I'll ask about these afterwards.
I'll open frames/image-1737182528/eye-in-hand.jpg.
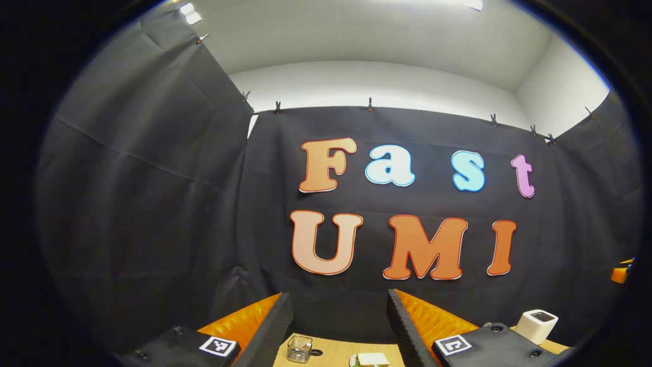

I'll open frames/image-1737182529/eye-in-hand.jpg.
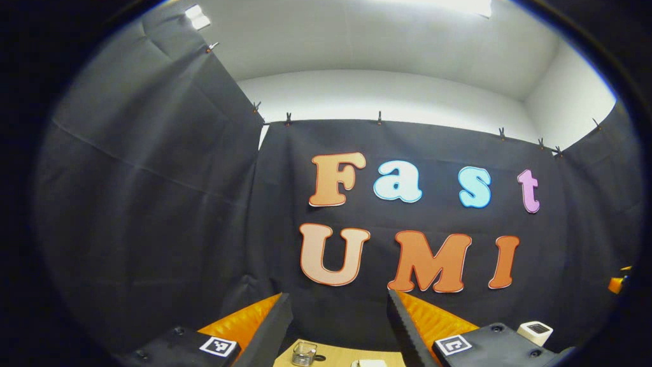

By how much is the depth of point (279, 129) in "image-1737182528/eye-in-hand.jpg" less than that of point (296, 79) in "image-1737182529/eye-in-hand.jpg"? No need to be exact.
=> 131 centimeters
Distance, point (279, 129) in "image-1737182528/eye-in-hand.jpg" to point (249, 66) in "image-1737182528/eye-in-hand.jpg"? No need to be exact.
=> Around 238 centimeters
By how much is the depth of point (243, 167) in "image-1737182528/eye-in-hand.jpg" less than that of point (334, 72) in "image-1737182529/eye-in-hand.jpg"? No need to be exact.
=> 135 centimeters
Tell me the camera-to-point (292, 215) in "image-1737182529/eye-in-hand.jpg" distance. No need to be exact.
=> Around 100 centimeters
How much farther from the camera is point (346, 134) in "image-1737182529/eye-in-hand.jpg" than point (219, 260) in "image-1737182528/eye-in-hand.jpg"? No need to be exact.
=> 41 centimeters
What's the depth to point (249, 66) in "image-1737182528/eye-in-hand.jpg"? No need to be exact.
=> Around 254 centimeters
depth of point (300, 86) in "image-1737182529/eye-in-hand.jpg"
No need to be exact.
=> Around 244 centimeters
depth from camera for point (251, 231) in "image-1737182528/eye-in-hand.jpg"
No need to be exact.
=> Around 93 centimeters
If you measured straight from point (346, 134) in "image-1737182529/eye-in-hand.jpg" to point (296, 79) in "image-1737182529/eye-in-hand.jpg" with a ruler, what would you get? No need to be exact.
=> Around 197 centimeters
